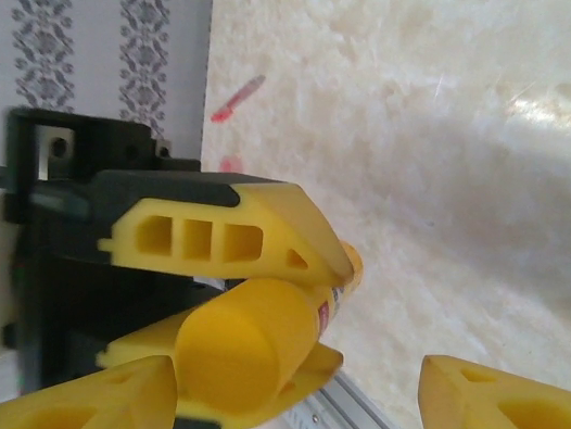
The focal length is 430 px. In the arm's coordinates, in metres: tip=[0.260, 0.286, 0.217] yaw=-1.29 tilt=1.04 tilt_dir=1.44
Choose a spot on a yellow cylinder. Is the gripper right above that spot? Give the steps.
Yellow cylinder: at (255, 330)
Where the gripper would land: (297, 376)
Gap right in the image: about -0.003 m
Gap up in the image: about 0.011 m
Image right, in the arm's axes = (cos(yaw), sin(yaw)) = (cos(-1.29), sin(-1.29)) = (0.277, -0.961)
Image up, in the arm's axes = (-sin(yaw), cos(yaw)) = (0.961, 0.277)
Move = gap right * image right + gap up * image up = -0.003 * (0.277, -0.961) + 0.011 * (0.961, 0.277) = (0.010, 0.006) m
Goal = tip + move = (0.260, 0.286) + (0.010, 0.006) = (0.270, 0.292) m
Length of the move = sqrt(0.010^2 + 0.006^2) = 0.012 m
Lined up (within 0.02 m)? 0.012 < 0.02, so yes
